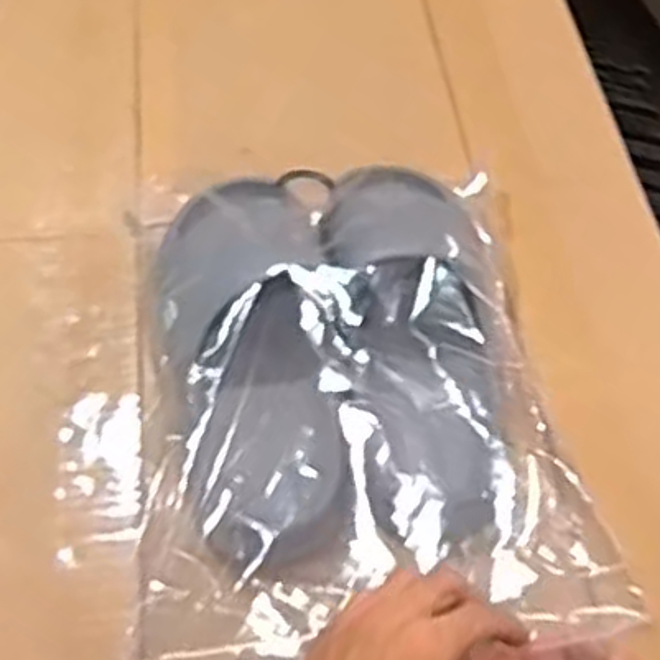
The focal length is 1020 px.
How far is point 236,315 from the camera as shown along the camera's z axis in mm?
613

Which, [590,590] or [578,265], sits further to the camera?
[578,265]

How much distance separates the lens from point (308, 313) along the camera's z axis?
0.61 meters

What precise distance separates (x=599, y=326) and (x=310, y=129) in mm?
274

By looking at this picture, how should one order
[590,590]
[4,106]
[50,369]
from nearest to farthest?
[590,590] → [50,369] → [4,106]

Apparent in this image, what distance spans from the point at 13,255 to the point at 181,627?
0.31 m

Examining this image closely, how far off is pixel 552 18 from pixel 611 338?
0.30 metres

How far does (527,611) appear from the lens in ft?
1.92

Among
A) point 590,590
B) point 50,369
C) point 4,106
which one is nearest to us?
point 590,590

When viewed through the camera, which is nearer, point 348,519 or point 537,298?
point 348,519

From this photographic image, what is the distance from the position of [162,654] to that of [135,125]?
1.332 feet

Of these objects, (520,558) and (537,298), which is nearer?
(520,558)

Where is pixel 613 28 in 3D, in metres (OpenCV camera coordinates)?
(0.592, -0.628, 2.067)

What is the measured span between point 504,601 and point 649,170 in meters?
0.71

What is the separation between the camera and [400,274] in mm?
621

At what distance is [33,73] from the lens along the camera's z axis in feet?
2.66

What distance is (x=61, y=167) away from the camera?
77.5 centimetres

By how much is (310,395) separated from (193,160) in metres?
0.26

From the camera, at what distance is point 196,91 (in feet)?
2.70

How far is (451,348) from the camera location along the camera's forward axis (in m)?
0.62

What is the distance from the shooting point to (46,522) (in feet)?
2.06

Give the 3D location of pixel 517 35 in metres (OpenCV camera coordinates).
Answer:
(0.159, -0.249, 0.839)

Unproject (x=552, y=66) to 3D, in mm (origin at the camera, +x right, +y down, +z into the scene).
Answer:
(182, -216, 816)
